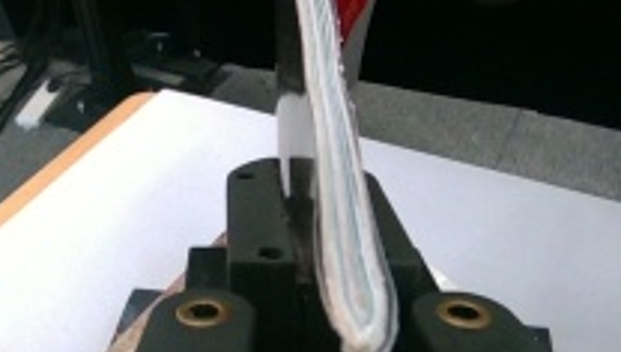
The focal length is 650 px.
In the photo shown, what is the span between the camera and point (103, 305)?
43.7 centimetres

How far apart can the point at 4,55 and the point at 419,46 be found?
1434 millimetres

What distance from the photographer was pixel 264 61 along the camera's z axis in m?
1.695

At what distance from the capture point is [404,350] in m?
0.078

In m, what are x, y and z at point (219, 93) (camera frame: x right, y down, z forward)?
(-0.268, -0.237, 1.889)

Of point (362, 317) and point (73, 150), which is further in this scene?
point (73, 150)

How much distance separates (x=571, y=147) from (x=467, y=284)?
4.366ft

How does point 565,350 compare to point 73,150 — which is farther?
point 73,150

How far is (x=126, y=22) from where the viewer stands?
5.897 feet

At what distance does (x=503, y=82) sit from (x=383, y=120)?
0.448m

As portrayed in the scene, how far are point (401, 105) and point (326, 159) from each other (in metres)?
1.764

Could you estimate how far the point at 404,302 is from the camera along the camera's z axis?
0.084 metres

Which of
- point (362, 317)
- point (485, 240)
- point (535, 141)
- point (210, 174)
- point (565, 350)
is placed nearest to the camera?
point (362, 317)

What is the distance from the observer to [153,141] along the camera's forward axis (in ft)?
1.927

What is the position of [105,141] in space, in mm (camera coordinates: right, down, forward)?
(-191, -32, 592)

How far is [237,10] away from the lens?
1.619 m

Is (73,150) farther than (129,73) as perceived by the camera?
No

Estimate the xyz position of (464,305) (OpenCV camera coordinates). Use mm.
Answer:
(18, 16, 79)

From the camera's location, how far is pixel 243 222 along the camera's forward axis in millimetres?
95

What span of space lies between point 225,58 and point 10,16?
0.631 meters

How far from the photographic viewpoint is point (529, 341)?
72 mm

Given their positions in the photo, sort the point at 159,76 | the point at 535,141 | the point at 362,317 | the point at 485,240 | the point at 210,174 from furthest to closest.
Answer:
the point at 159,76
the point at 535,141
the point at 210,174
the point at 485,240
the point at 362,317

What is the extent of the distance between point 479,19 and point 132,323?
1.078 m
